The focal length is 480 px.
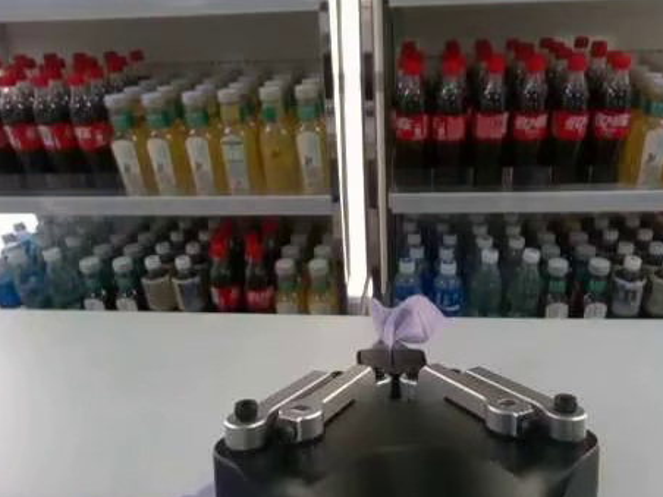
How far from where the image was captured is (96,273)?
110.3 centimetres

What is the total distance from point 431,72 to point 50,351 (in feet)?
2.387

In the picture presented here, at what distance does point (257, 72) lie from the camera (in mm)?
1078

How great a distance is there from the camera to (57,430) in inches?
12.95

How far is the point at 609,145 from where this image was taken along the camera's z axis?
2.698ft

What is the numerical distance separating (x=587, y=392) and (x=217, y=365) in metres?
0.269

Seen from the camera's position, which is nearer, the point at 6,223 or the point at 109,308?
the point at 109,308

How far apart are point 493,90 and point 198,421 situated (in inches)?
28.93

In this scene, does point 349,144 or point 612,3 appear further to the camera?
point 612,3

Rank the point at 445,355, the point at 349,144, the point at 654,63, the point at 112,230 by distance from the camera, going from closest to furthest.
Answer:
the point at 445,355 < the point at 349,144 < the point at 654,63 < the point at 112,230

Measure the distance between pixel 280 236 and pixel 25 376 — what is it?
0.763m

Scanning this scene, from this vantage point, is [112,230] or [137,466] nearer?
[137,466]

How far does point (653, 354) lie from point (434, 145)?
611mm

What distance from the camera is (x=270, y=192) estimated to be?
970mm

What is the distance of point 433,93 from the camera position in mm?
863

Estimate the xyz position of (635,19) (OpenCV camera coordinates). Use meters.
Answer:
(0.697, -0.525, 1.030)

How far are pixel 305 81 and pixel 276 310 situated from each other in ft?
1.563

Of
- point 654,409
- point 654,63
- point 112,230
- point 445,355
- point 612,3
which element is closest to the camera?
point 654,409

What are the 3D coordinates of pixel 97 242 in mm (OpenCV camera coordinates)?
(-553, -14, 1199)

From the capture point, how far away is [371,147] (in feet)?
2.616

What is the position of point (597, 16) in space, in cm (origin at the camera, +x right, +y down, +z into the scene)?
(60.9, -53.1, 103.8)

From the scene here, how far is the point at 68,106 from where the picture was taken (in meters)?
0.972

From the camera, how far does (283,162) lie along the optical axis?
94.2 cm
